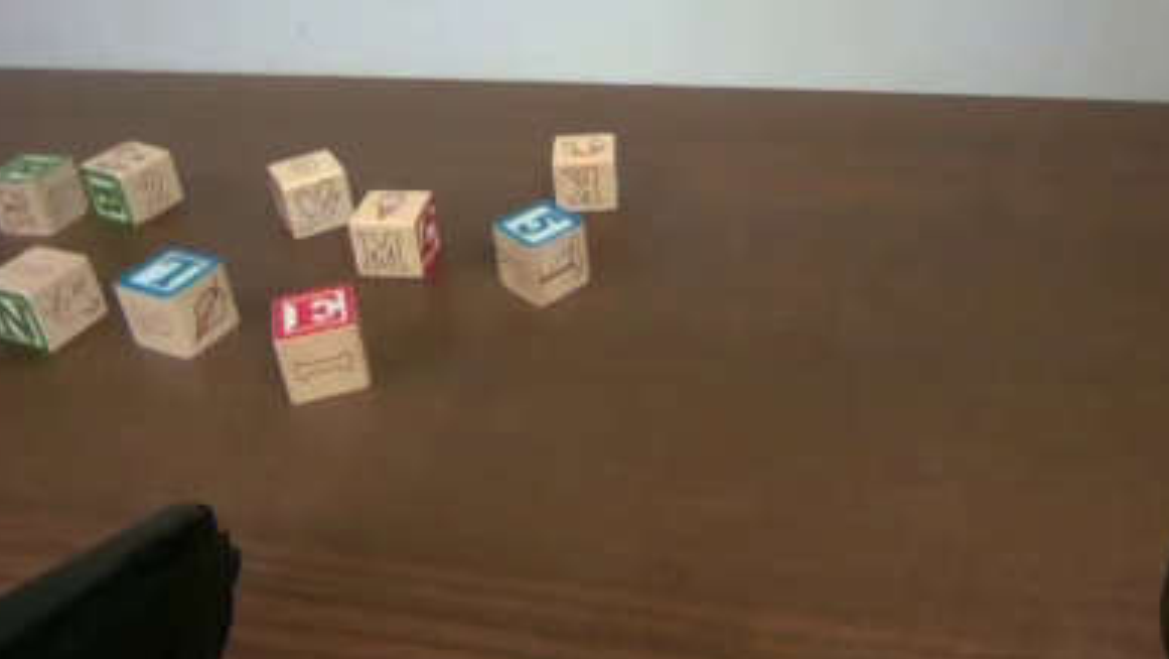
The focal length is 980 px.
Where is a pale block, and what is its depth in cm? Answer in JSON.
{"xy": [179, 303], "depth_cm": 38.8}
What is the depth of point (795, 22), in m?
0.606
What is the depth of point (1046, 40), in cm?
59.2
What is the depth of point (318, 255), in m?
0.463
